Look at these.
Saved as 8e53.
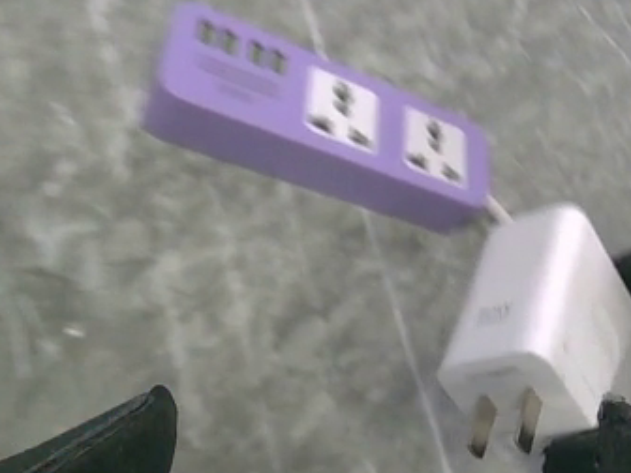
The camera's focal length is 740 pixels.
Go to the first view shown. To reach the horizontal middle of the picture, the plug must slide left.
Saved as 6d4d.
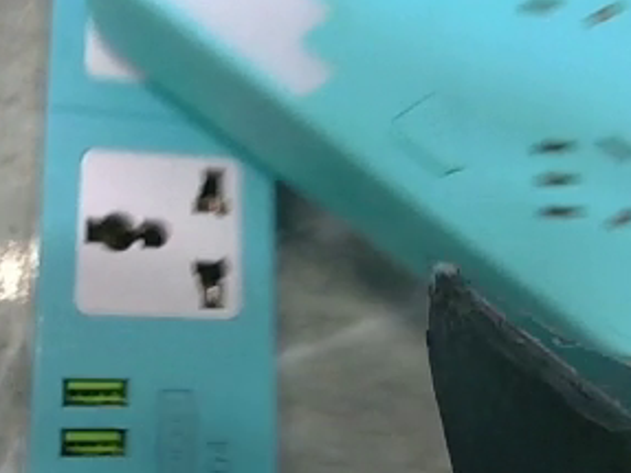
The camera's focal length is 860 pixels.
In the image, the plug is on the left.
